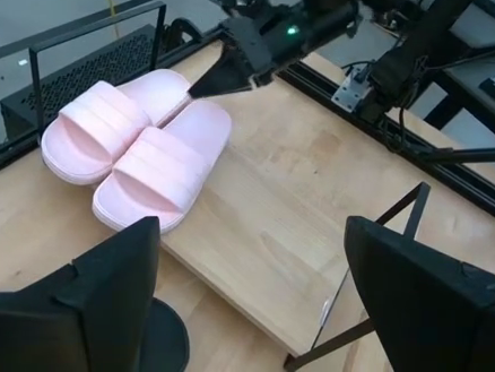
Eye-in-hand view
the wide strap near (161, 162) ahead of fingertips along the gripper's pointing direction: 31.1 cm
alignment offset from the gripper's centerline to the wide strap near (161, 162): left by 8.4 cm; down by 8.0 cm
